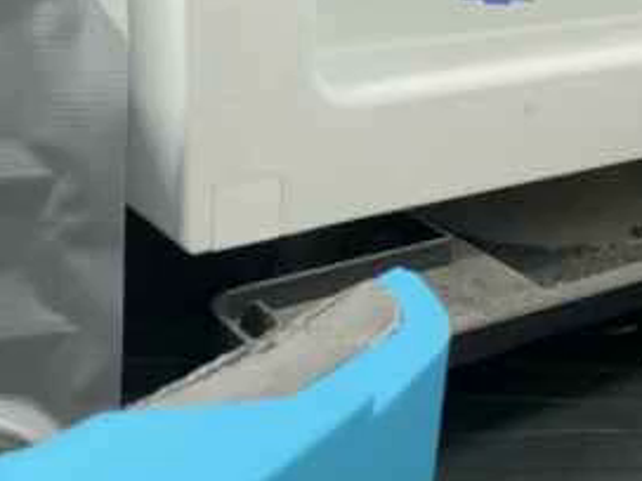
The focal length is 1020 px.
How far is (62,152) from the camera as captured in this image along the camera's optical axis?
21.1 centimetres

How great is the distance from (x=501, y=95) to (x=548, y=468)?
0.097 metres

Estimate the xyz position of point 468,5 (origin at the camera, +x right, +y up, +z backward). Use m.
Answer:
(0.054, 0.086, -0.371)

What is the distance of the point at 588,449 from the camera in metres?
0.253

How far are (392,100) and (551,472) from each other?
96 millimetres

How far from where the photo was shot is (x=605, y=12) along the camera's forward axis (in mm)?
373

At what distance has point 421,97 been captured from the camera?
264 millimetres

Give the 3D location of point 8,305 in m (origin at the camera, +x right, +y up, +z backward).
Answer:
(-0.068, -0.014, -0.221)

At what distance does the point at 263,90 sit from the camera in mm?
237

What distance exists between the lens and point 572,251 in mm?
306

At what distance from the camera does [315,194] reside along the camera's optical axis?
0.256 metres

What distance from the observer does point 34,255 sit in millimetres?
218

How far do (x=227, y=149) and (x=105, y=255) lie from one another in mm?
38

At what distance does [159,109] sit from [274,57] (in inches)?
1.16

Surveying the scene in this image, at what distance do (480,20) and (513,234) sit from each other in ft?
0.268

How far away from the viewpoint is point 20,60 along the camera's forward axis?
20.0 centimetres

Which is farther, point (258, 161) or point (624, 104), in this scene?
point (624, 104)

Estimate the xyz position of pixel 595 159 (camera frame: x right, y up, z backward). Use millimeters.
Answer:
(80, 24, -304)

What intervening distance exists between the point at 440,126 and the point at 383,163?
0.019 meters
